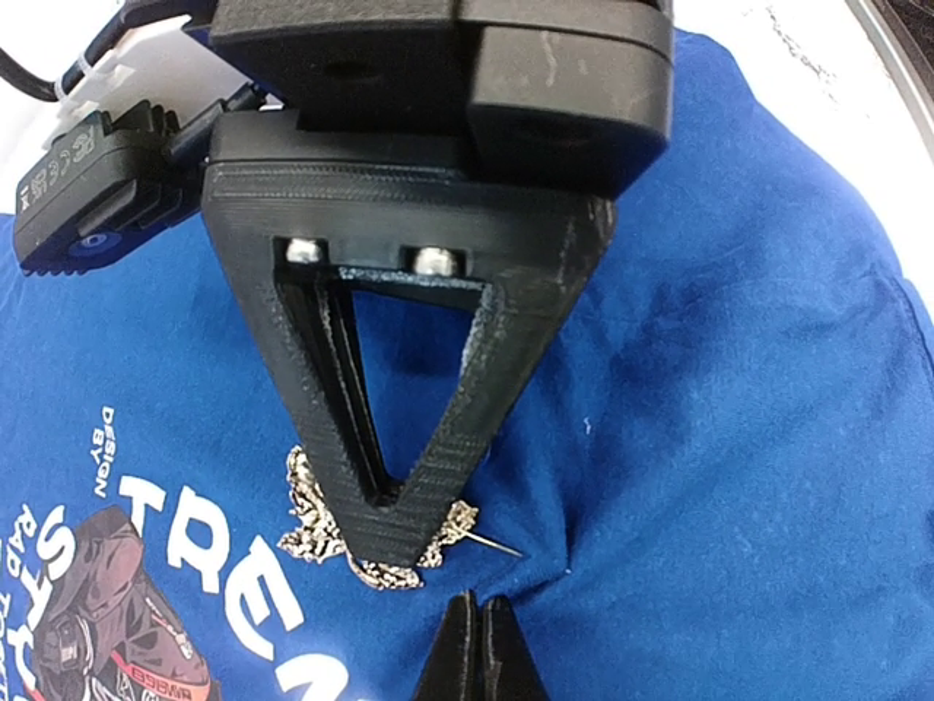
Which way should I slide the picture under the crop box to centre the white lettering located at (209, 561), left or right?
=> Right.
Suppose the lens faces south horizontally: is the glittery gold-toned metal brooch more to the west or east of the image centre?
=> East.
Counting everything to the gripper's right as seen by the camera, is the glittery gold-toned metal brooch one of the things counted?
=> No.
